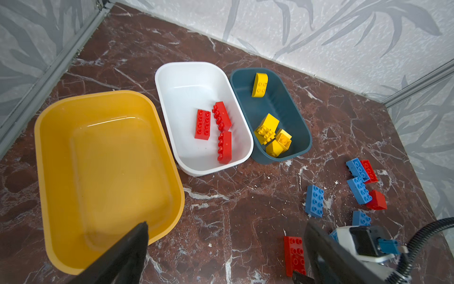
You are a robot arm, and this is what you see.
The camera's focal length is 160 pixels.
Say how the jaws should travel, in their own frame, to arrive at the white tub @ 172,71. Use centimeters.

It's 11.8 centimeters to the left, 5.8 centimeters up and 32.9 centimeters forward.

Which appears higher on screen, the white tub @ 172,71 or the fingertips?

The white tub @ 172,71 is higher in the frame.

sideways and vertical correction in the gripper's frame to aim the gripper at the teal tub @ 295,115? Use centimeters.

The in-plane displacement from the gripper axis to the teal tub @ 295,115 amounts to 19.0 centimeters to the right and 4.5 centimeters down.

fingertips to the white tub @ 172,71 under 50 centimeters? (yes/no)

Yes.

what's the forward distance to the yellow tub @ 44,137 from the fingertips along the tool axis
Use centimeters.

It's 15.0 centimeters.

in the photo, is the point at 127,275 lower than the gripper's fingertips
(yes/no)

Yes.

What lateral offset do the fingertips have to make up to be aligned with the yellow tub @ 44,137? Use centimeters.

Approximately 26.1 centimeters to the left.

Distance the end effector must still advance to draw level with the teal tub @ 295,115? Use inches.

Approximately 13.6 inches.

